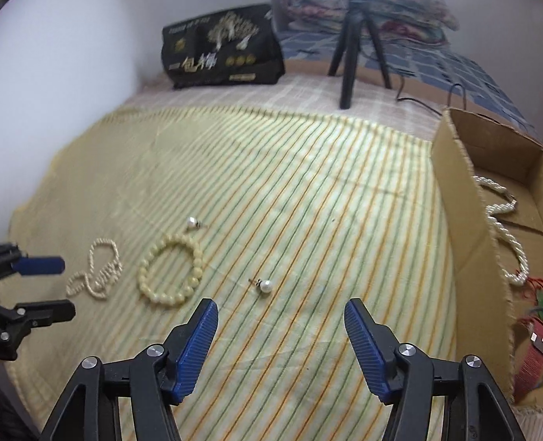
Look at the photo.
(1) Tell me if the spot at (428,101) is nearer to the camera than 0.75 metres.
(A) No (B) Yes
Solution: (B)
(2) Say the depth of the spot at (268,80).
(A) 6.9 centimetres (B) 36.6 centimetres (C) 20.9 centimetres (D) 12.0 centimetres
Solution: (B)
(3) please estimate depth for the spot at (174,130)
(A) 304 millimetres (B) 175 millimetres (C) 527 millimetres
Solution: (A)
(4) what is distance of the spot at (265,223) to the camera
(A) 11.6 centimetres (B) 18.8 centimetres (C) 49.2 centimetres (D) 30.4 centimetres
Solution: (B)
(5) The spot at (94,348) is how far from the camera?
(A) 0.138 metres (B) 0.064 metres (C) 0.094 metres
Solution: (A)
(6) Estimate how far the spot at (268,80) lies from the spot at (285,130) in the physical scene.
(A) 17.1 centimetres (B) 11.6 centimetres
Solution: (A)
